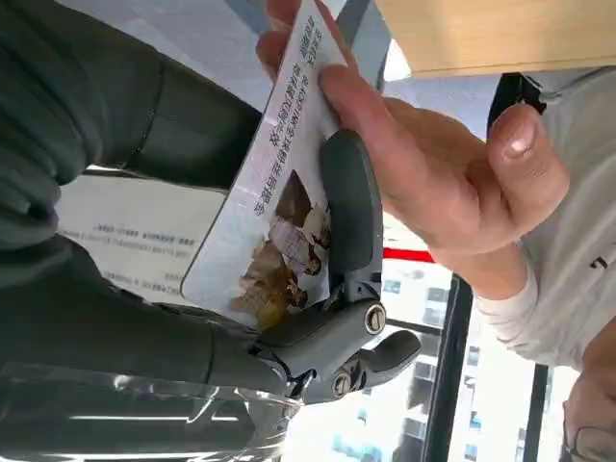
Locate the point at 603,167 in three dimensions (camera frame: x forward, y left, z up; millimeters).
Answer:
(556, -424, 91)

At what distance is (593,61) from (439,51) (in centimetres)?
17.4

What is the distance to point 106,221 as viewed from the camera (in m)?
3.475

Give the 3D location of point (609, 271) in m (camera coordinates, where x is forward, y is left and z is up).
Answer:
(0.522, -0.407, -0.055)

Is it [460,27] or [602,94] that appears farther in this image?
[602,94]

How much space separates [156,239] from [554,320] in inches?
120.64

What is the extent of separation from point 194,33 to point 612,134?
1.821 metres

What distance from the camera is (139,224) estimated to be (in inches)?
131.46

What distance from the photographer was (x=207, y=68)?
2.210 metres

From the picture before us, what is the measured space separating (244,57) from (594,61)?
1.809 metres

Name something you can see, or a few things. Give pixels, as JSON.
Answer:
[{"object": "card", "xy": [269, 192]}]

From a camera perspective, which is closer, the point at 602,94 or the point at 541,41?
the point at 541,41

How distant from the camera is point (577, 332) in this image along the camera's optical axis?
540 millimetres

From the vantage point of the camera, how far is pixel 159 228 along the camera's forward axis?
325.2 centimetres

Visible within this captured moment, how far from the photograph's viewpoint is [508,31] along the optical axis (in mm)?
432

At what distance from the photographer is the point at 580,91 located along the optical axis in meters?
0.628

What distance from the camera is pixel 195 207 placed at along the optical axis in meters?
3.174
